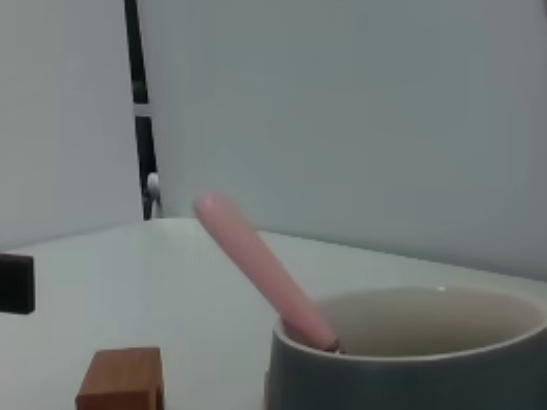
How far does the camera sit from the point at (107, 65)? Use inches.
39.6
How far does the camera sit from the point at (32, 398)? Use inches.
23.8
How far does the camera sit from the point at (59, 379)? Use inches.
24.8
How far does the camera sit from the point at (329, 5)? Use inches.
33.5
